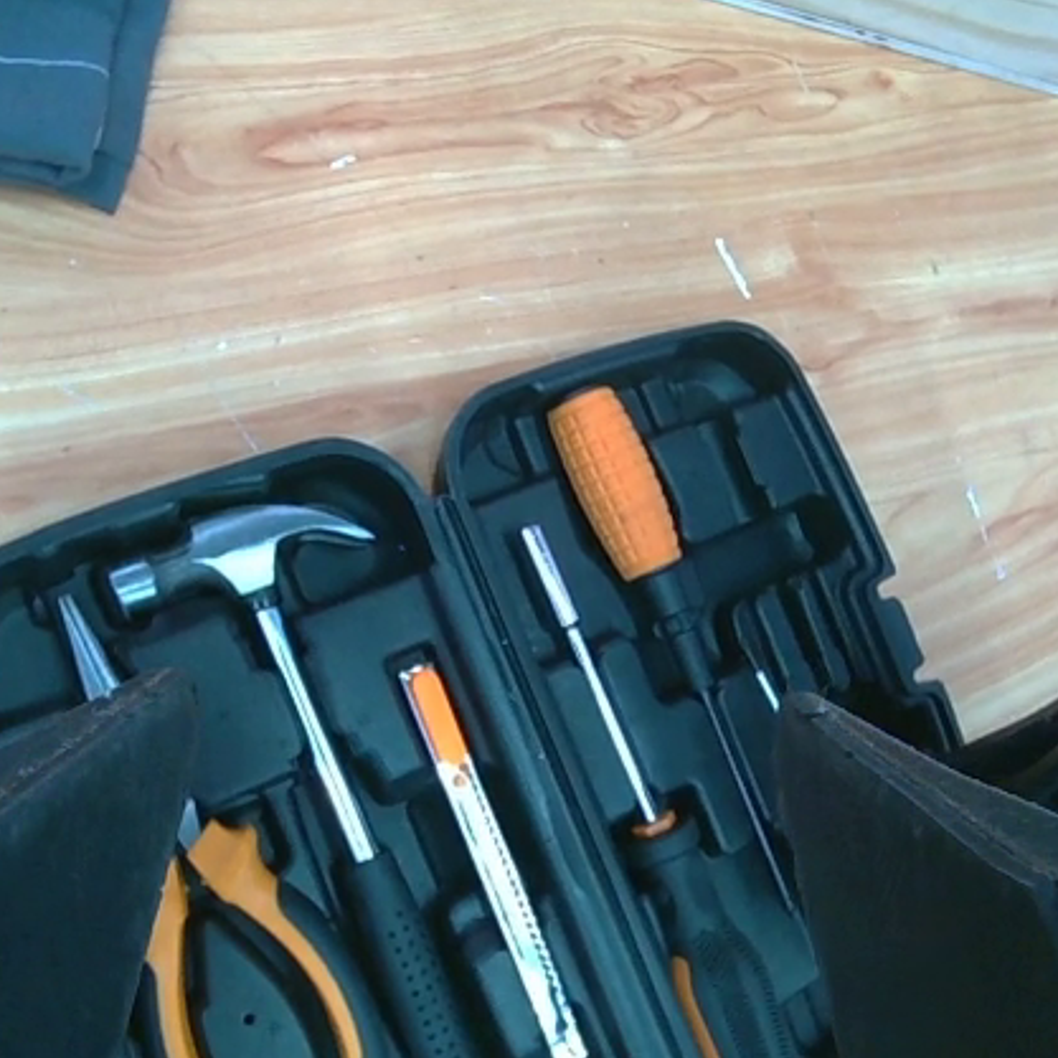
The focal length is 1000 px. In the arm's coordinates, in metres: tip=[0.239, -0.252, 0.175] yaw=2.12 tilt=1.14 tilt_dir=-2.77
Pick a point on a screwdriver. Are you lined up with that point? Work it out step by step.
Screwdriver: at (719, 980)
Where the gripper would land if lowered vertically: (306, 756)
Gap right in the picture ≈ 0.128 m
Gap up in the picture ≈ -0.062 m
Picture right, in the arm's axes = (cos(yaw), sin(yaw)) = (cos(2.12), sin(2.12)) = (-0.522, 0.853)
Picture up, in the arm's axes = (-sin(yaw), cos(yaw)) = (-0.853, -0.522)
Move = gap right · picture right + gap up · picture up = 0.128 · (-0.522, 0.853) + (-0.062) · (-0.853, -0.522) = (-0.014, 0.142) m
Target = tip + move = (0.239, -0.252) + (-0.014, 0.142) = (0.225, -0.110) m
Distance to move = √((-0.014)² + 0.142²) = 0.143 m
Lined up (within 0.02 m)? 0.143 ≥ 0.02, so no
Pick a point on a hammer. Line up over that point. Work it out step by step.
Hammer: at (229, 549)
Where the gripper would land if lowered vertically: (306, 756)
Gap right in the picture ≈ -0.026 m
Gap up in the picture ≈ 0.056 m
Picture right, in the arm's axes = (cos(yaw), sin(yaw)) = (cos(2.12), sin(2.12)) = (-0.522, 0.853)
Picture up, in the arm's axes = (-sin(yaw), cos(yaw)) = (-0.853, -0.522)
Move = gap right · picture right + gap up · picture up = -0.026 · (-0.522, 0.853) + 0.056 · (-0.853, -0.522) = (-0.034, -0.051) m
Target = tip + move = (0.239, -0.252) + (-0.034, -0.051) = (0.205, -0.303) m
Distance to move = √((-0.034)² + (-0.051)²) = 0.061 m
Lined up before the move (within 0.02 m)? 0.061 ≥ 0.02, so no
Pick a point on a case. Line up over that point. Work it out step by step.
Case: at (787, 564)
Where the gripper would land if lowered vertically: (306, 756)
Gap right in the picture ≈ 0.173 m
Gap up in the picture ≈ 0.077 m
Picture right, in the arm's axes = (cos(yaw), sin(yaw)) = (cos(2.12), sin(2.12)) = (-0.522, 0.853)
Picture up, in the arm's axes = (-sin(yaw), cos(yaw)) = (-0.853, -0.522)
Move = gap right · picture right + gap up · picture up = 0.173 · (-0.522, 0.853) + 0.077 · (-0.853, -0.522) = (-0.156, 0.107) m
Target = tip + move = (0.239, -0.252) + (-0.156, 0.107) = (0.083, -0.145) m
Distance to move = √((-0.156)² + 0.107²) = 0.189 m
Lined up before the move (within 0.02 m)? 0.189 ≥ 0.02, so no
